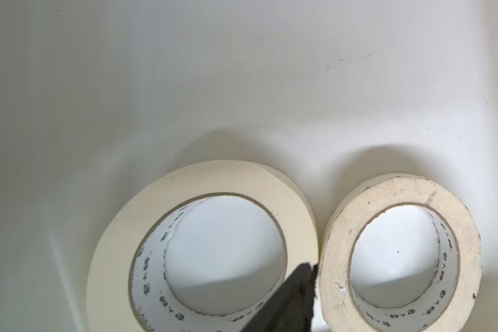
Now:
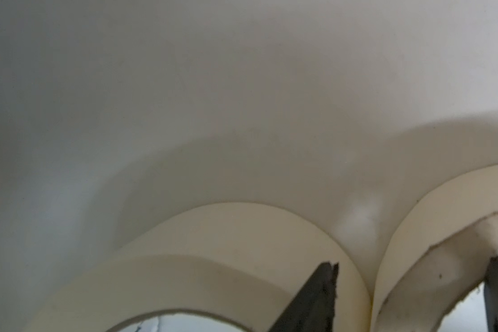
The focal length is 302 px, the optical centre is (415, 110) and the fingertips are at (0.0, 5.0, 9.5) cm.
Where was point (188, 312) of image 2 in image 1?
[231, 195]
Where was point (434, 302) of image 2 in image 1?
[363, 215]
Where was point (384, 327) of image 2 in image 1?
[336, 226]
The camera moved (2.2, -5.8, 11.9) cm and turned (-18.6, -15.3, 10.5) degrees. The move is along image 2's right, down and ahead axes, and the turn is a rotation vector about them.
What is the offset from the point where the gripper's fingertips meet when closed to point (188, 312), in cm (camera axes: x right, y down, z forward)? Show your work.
Match in image 1: (231, 195)
Lens distortion: small
Corrected for the turn = (231, 195) rotated by (18.6, 15.3, -10.5) degrees = (341, 112)
Parallax in y = 112 - 312 = -200 px
Pixels from centre = 112 - 110 = 2 px
Depth = (focal length * move down - pixels from centre * move ahead) / parallax = (302 * (-5.8) - 2 * 11.9) / (-200) = (-1751.6 - 23.8) / (-200) = -1775.4 / (-200) = 8.9 cm
Right of the camera: about -6.7 cm
Down from the camera: about 5.6 cm
Offset = (right, down, depth) - fingertips = (-6.7, 5.6, 8.9) - (0.0, 5.0, 9.5) = (-6.7, 0.6, -0.6) cm
Would the fingertips close on that exact spot? no
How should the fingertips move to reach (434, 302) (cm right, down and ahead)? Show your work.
Match in image 1: (363, 215)
Lens distortion: small
Corrected for the turn = (363, 215) rotated by (18.6, 15.3, -10.5) degrees = (455, 113)
Parallax in y = 113 - 302 = -189 px
Pixels from centre = 113 - 110 = 3 px
Depth = (focal length * move down - pixels from centre * move ahead) / parallax = (302 * (-5.8) - 3 * 11.9) / (-189) = (-1751.6 - 35.7) / (-189) = -1787.3 / (-189) = 9.5 cm
Right of the camera: about 0.6 cm
Down from the camera: about 5.6 cm
Offset = (right, down, depth) - fingertips = (0.6, 5.6, 9.5) - (0.0, 5.0, 9.5) = (0.6, 0.6, 0.0) cm
Would the fingertips close on that exact spot? yes
